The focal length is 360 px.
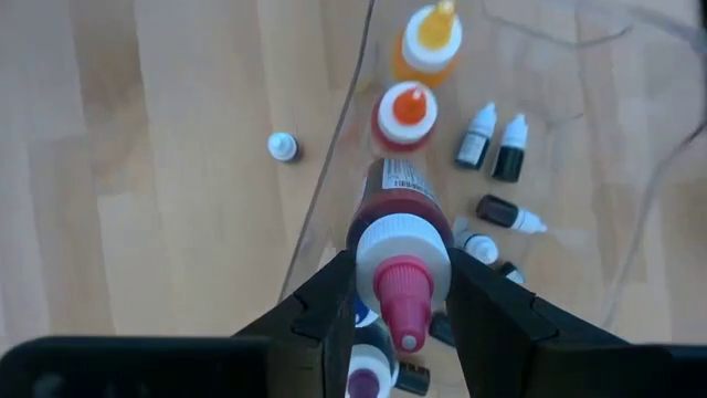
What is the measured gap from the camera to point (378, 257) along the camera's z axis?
9.7cm

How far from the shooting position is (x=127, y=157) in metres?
0.272

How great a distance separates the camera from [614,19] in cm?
27.2

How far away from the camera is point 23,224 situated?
0.272 meters

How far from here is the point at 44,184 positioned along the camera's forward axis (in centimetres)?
27.2

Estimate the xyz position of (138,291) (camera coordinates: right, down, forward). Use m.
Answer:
(-0.167, 0.068, 0.272)

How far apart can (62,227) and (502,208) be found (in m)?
0.331

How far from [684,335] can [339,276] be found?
329 mm

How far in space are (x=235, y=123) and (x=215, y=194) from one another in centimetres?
5.6

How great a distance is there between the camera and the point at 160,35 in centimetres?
27.2

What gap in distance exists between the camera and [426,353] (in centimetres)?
27.2

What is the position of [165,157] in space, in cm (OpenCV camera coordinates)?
(-14.6, -3.5, 27.2)

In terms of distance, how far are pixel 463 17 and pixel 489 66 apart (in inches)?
1.70

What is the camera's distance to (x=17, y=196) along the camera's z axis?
27.2 cm
